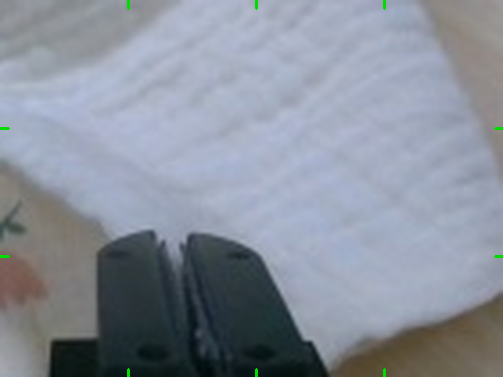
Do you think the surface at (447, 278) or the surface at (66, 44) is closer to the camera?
the surface at (447, 278)

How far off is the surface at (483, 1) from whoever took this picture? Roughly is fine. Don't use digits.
twenty-four centimetres

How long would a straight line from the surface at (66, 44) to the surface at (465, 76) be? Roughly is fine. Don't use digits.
ten centimetres

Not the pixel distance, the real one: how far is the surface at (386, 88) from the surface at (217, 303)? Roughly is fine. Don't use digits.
nine centimetres

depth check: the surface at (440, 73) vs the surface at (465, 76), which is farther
the surface at (465, 76)

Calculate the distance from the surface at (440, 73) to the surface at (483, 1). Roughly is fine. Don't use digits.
eight centimetres

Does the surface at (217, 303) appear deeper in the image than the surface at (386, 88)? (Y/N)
N

